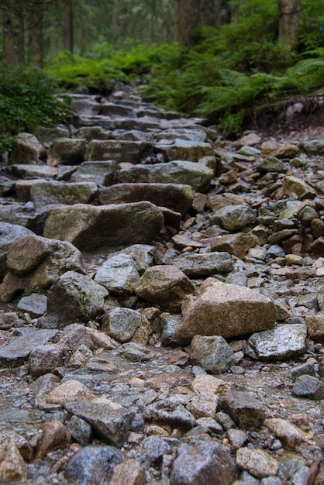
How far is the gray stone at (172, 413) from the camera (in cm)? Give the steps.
Endpoints: (143, 410), (196, 423)
Real span ≈ 26.6 cm
Span in the image = √((196 - 143)² + (423 - 410)²) = 55 px
Focal length ≈ 390 px
Distance from the camera = focal length × real span / span in the image = 390 × 26.6 / 55 = 188.6 cm
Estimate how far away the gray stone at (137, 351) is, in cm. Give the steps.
Endpoints: (119, 349), (155, 356)
Real span ≈ 25.6 cm
Span in the image = √((155 - 119)² + (356 - 349)²) = 37 px
Distance from the camera = focal length × real span / span in the image = 390 × 25.6 / 37 = 269.8 cm
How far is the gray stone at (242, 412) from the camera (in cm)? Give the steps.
Endpoints: (220, 407), (264, 407)
Real span ≈ 21.0 cm
Span in the image = 264 - 220 = 44 px
Distance from the camera = focal length × real span / span in the image = 390 × 21.0 / 44 = 186.1 cm
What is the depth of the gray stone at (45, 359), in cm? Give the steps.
Endpoints: (27, 361), (62, 361)
Real span ≈ 21.9 cm
Span in the image = 62 - 27 = 35 px
Distance from the camera = focal length × real span / span in the image = 390 × 21.9 / 35 = 244.0 cm
